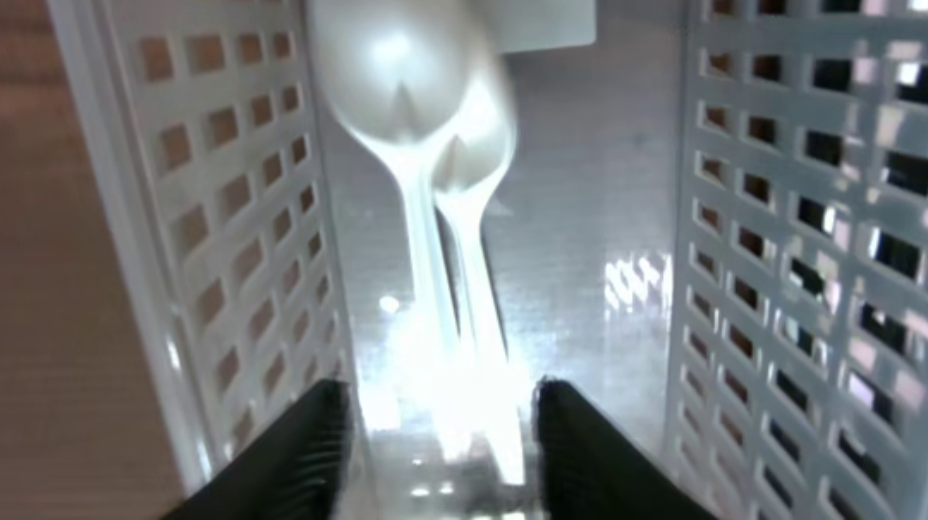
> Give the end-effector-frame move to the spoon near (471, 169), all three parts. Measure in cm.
right by 1.0 centimetres, up by 1.6 centimetres, forward by 7.2 centimetres
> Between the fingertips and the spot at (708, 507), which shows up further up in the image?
the fingertips
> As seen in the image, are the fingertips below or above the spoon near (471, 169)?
below
